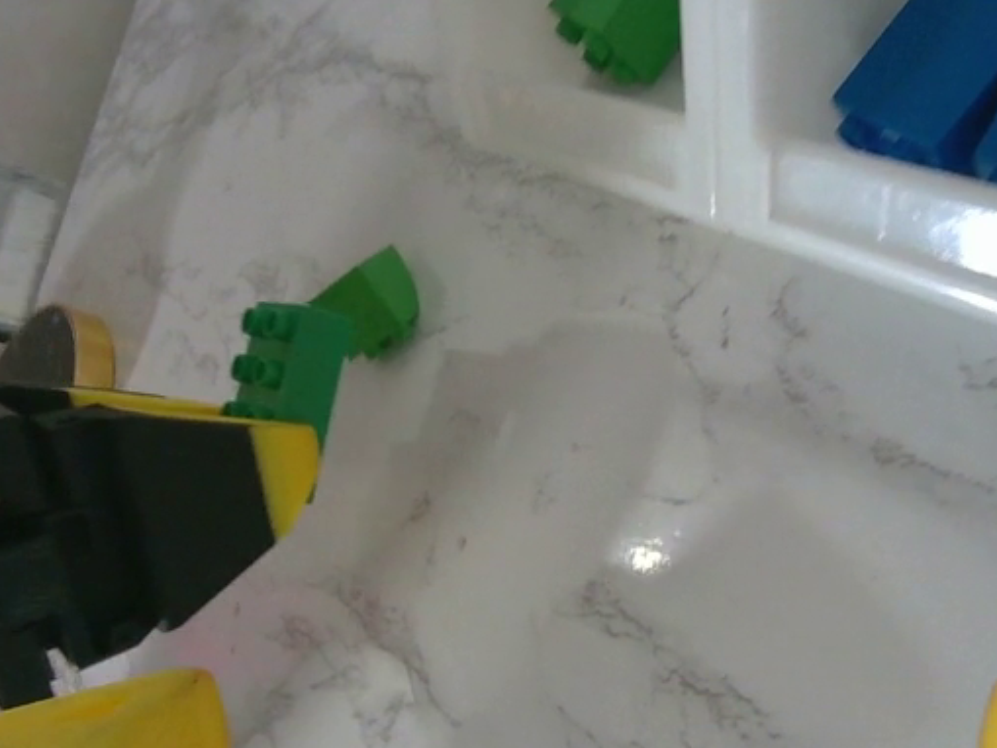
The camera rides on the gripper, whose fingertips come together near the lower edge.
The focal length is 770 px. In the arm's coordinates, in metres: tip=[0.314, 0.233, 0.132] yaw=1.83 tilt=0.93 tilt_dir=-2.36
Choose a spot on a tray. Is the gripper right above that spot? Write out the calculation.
Tray: at (727, 118)
Where the gripper would land: (878, 701)
Gap right in the image ≈ -0.003 m
Gap up in the image ≈ 0.131 m
Image right, in the arm's axes = (cos(yaw), sin(yaw)) = (cos(1.83), sin(1.83)) = (-0.256, 0.967)
Image up, in the arm's axes = (-sin(yaw), cos(yaw)) = (-0.967, -0.256)
Move = gap right × image right + gap up × image up = -0.003 × (-0.256, 0.967) + 0.131 × (-0.967, -0.256) = (-0.126, -0.036) m
Goal = tip + move = (0.314, 0.233) + (-0.126, -0.036) = (0.188, 0.197) m
Distance to move = √((-0.126)² + (-0.036)²) = 0.131 m
Lined up (within 0.02 m)? 0.131 ≥ 0.02, so no
